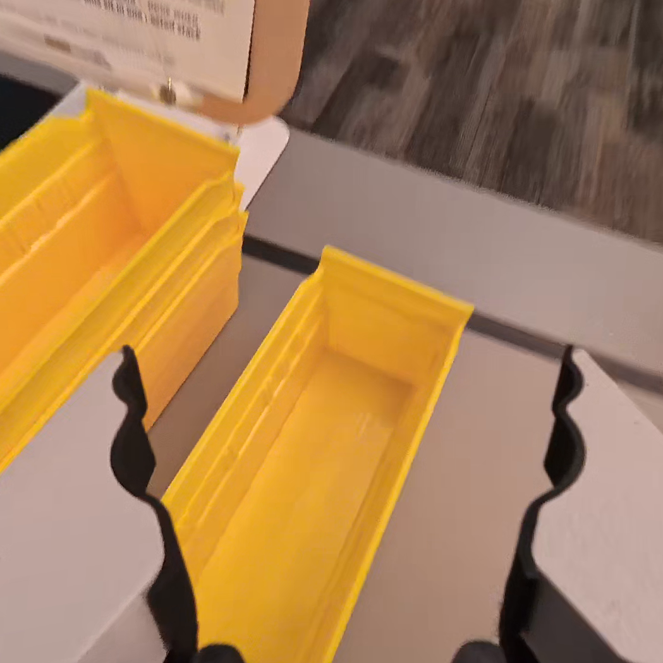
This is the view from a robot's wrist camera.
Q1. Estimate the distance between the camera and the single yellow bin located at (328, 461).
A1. 36.4 cm.

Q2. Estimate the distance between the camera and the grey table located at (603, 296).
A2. 47.1 cm.

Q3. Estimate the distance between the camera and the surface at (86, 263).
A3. 37.1 cm.

